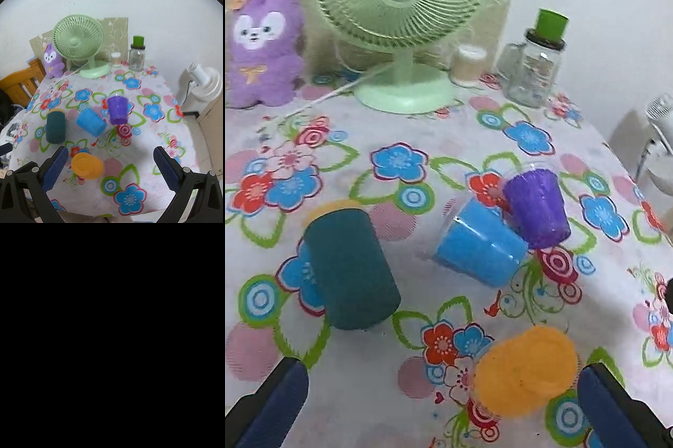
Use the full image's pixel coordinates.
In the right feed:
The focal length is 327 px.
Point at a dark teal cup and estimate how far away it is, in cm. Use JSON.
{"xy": [350, 267], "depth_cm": 26.2}
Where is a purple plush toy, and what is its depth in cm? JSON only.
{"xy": [264, 48], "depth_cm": 36.9}
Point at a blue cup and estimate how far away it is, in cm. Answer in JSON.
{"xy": [480, 249], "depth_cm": 29.2}
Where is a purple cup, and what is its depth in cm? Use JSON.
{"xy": [536, 206], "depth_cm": 33.0}
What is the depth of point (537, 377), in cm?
20.7
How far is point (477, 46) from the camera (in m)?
0.506
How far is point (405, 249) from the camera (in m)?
0.341
